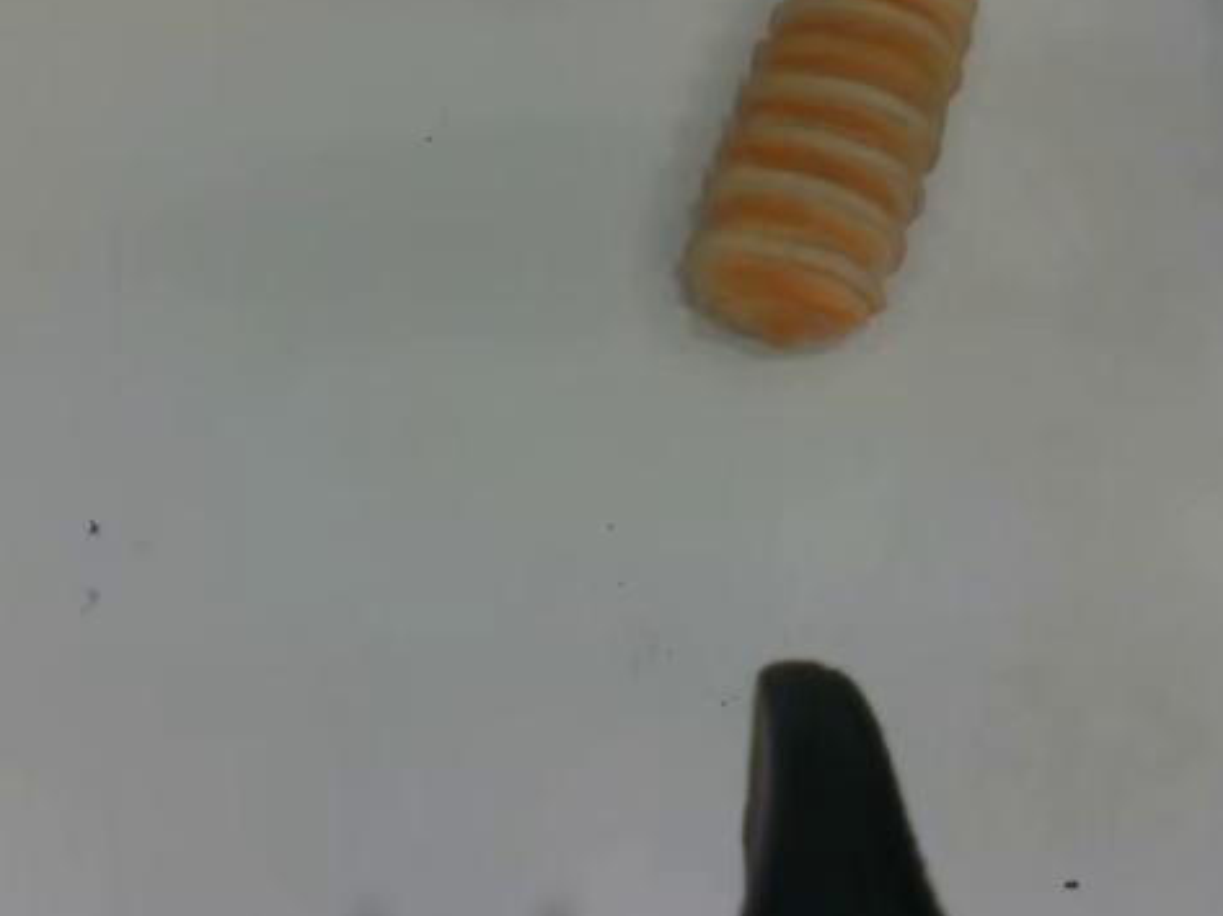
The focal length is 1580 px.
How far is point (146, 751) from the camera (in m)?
0.456
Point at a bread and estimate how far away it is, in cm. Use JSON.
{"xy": [831, 148], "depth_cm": 48.2}
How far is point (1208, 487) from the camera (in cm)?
49.3
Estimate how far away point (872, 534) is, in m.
0.484
